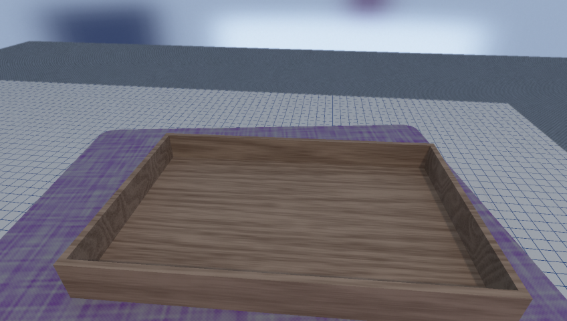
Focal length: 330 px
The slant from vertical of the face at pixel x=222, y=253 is 90°.
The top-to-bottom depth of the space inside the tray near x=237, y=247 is 25 mm.
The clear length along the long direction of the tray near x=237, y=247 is 249 mm.
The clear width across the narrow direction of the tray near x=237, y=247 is 156 mm.
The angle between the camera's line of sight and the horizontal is 32°.
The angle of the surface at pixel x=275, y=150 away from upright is 0°.
